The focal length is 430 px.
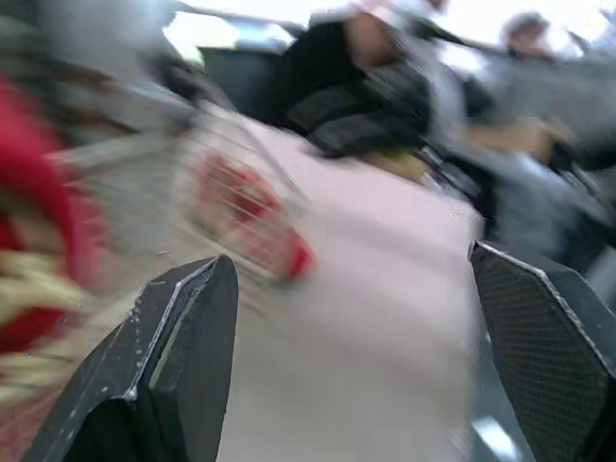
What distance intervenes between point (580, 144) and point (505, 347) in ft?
1.04

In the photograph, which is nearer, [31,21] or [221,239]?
[31,21]

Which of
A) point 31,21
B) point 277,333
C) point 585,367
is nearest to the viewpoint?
point 585,367

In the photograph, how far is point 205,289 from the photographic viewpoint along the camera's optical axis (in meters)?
0.07

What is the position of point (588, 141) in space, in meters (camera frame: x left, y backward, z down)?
(-0.215, -0.329, -0.069)

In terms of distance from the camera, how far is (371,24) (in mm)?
273

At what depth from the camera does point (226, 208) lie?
0.42m

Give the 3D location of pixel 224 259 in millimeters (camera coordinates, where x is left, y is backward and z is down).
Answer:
(17, -91, 6)

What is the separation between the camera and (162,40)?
0.23m

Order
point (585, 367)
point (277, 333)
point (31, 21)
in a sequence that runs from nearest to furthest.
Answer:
1. point (585, 367)
2. point (31, 21)
3. point (277, 333)

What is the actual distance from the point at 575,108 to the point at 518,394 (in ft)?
1.06

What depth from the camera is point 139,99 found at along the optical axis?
229 millimetres

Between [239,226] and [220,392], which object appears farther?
[239,226]

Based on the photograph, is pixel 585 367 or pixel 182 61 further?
pixel 182 61

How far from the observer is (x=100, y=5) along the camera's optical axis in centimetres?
20.9

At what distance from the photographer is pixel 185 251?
40.2 centimetres

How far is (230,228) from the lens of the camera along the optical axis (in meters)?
0.42

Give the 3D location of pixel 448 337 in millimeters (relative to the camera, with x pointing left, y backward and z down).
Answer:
(-136, -415, 103)

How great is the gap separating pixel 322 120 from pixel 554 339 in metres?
0.25

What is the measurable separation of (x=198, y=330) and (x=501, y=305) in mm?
58

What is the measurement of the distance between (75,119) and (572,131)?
1.127 ft

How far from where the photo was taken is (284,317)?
0.38 metres

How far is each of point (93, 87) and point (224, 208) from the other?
0.20m
